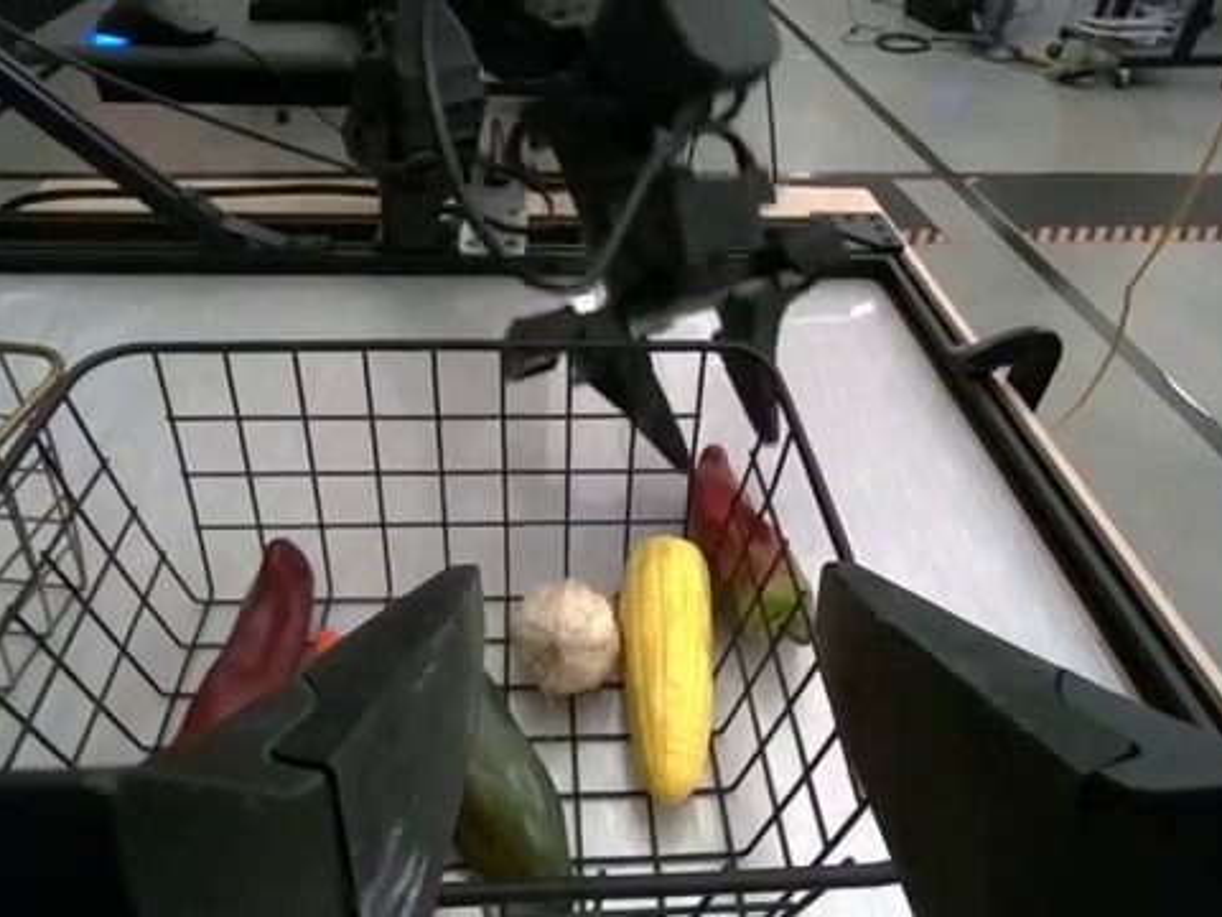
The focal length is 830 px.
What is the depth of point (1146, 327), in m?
2.318
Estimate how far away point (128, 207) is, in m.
0.664
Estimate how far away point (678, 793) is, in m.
0.311
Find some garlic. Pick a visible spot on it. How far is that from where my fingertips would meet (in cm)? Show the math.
Where the fingertips would meet: at (655, 604), depth ≈ 10.9 cm
Garlic: at (568, 638), depth ≈ 33.9 cm
Ahead = object depth - fingertip depth = 33.9 - 10.9 = 23.0 cm
Right of the fingertips ≈ -1.3 cm
Down from the fingertips ≈ 5.3 cm
Total distance = √(ahead² + right² + down²) = √(23.0² + (-1.3)² + 5.3²) = 23.6 cm
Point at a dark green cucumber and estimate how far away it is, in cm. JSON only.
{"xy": [510, 841], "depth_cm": 29.3}
